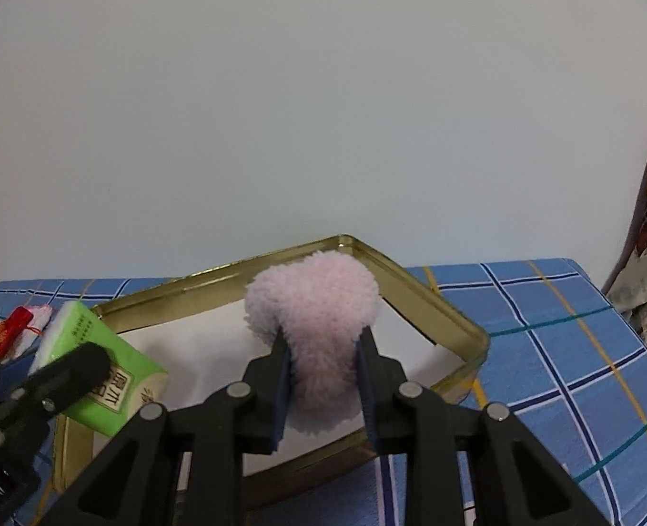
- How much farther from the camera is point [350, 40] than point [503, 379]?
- 3.3 cm.
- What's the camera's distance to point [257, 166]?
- 29.7 cm.
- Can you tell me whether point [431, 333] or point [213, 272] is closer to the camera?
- Point [431, 333].
